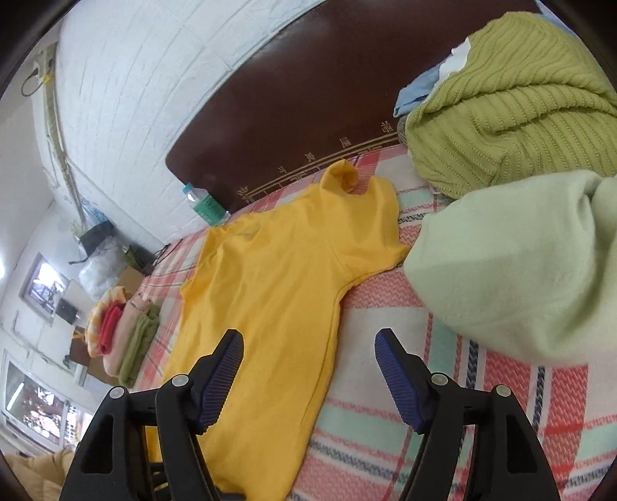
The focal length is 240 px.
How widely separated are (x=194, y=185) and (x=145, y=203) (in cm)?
41.5

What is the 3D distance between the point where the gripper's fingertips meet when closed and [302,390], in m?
0.08

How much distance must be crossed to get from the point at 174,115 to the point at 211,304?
0.44m

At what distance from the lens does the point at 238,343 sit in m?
0.11

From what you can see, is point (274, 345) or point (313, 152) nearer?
point (274, 345)

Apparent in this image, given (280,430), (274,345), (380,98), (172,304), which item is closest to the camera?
(280,430)

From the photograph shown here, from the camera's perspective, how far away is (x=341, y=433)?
5.70 inches

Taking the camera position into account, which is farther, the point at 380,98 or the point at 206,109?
the point at 206,109

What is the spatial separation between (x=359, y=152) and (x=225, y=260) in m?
0.29

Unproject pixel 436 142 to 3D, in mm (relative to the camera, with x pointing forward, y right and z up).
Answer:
(173, 115, 117)

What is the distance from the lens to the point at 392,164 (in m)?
0.27

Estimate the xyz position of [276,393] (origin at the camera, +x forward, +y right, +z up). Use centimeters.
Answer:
(19.5, -3.1, -11.3)

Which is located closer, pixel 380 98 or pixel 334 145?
pixel 380 98

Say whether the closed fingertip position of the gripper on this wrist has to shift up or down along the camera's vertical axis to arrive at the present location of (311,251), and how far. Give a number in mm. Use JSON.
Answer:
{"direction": "up", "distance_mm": 58}

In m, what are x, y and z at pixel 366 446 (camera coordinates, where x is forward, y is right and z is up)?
(0.129, 0.039, -0.122)

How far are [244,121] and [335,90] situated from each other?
0.18 meters

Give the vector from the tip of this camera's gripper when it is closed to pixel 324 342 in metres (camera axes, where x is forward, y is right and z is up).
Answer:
(0.068, 0.011, -0.025)

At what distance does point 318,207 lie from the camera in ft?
0.97

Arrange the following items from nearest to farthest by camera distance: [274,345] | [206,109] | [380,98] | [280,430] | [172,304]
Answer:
[280,430] → [274,345] → [380,98] → [206,109] → [172,304]

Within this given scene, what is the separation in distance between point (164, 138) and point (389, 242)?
61.0cm

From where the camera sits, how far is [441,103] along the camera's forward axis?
0.15 meters

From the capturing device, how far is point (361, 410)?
0.15 meters

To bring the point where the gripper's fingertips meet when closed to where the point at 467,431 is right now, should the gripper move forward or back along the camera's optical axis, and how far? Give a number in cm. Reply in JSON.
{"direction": "back", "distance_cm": 3.0}

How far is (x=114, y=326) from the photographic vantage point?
46.5cm

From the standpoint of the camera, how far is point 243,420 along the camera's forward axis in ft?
0.64

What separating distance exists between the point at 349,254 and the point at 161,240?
1177 millimetres

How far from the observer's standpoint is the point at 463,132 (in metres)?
0.15
